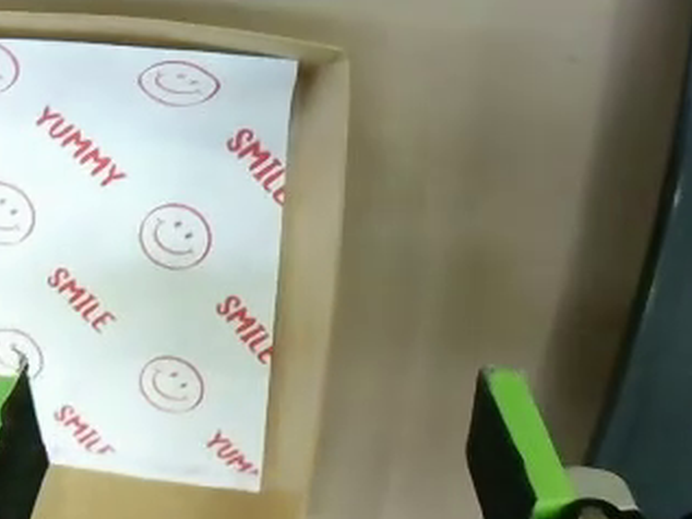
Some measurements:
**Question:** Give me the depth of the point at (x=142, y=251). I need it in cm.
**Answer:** 19.5 centimetres

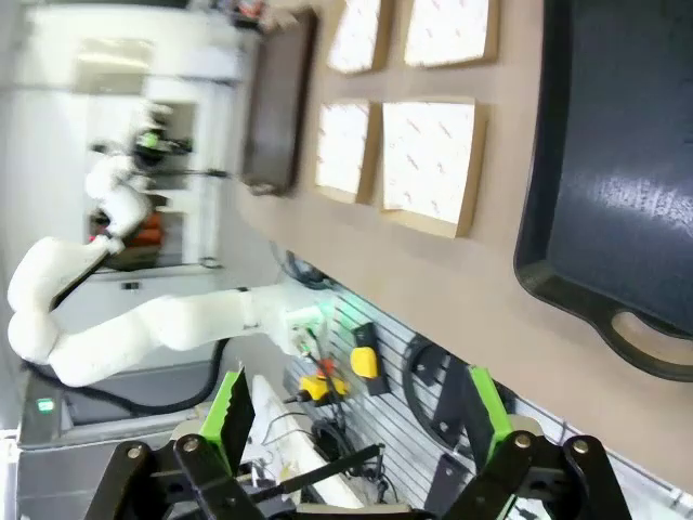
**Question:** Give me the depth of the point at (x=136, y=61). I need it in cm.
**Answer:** 311.5 centimetres

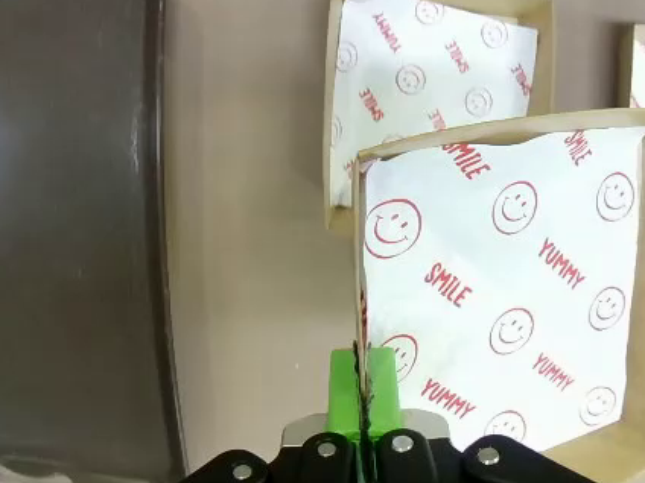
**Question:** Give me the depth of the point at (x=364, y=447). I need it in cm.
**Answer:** 11.8 centimetres

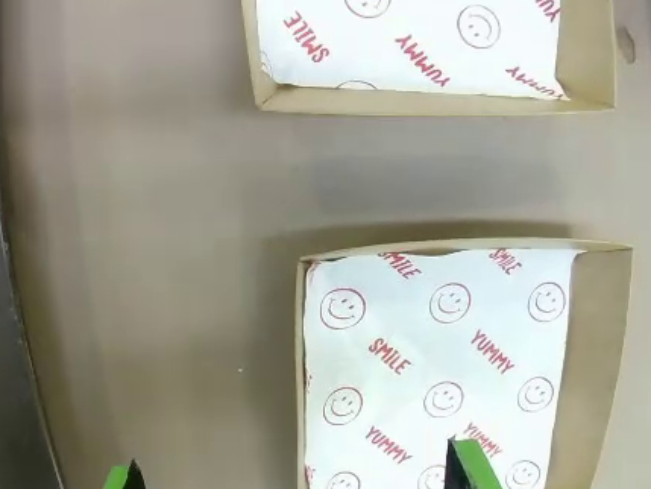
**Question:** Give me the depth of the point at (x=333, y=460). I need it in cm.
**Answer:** 23.1 centimetres

